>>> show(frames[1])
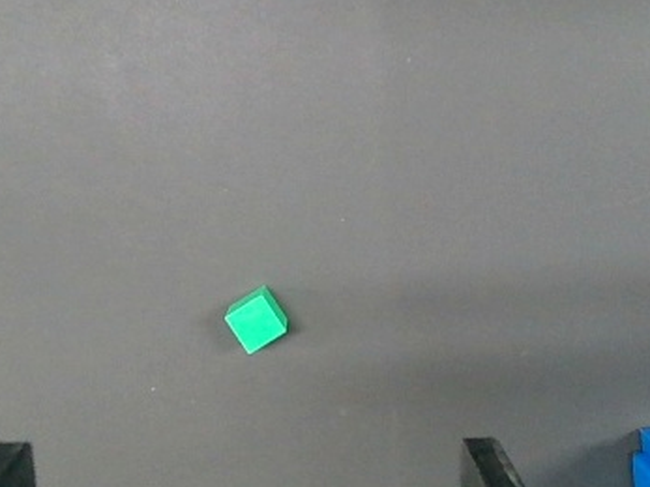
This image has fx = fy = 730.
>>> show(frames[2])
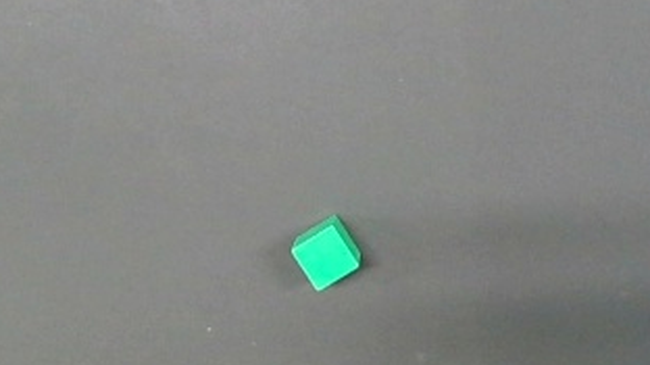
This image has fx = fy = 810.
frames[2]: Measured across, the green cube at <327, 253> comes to 0.044m.
